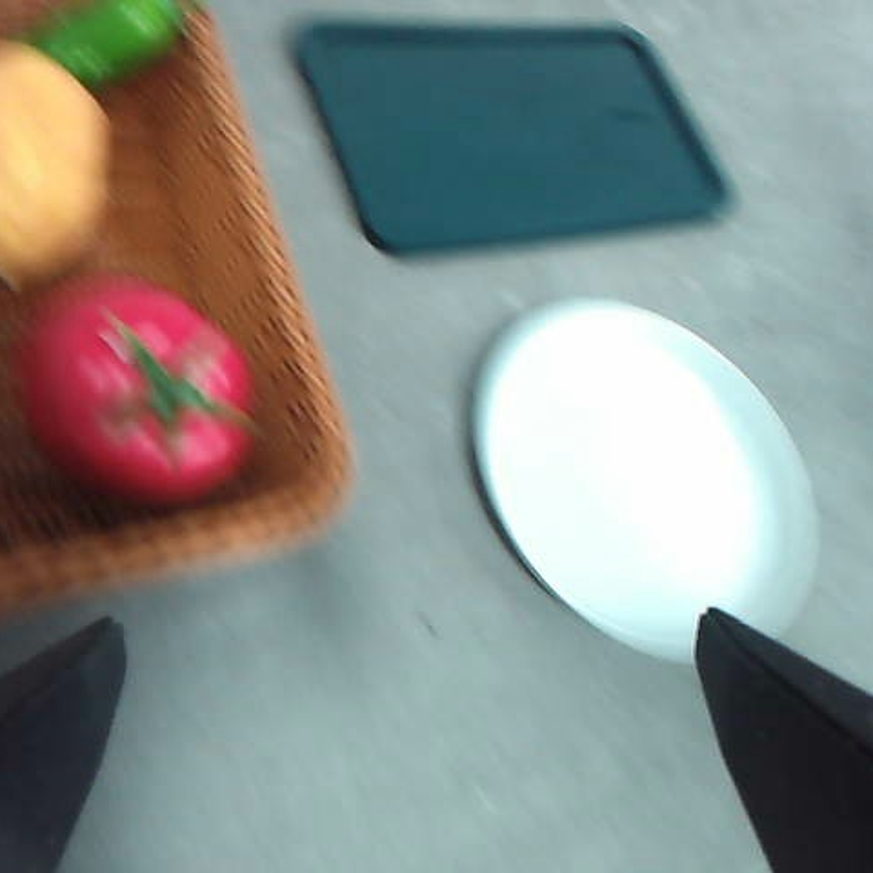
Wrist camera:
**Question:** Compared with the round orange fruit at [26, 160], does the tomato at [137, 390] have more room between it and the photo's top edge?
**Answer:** yes

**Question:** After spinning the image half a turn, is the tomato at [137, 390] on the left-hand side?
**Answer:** no

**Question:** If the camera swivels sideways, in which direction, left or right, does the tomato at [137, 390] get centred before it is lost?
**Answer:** left

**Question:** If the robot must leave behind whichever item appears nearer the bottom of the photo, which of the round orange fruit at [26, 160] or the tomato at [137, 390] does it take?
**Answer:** the round orange fruit

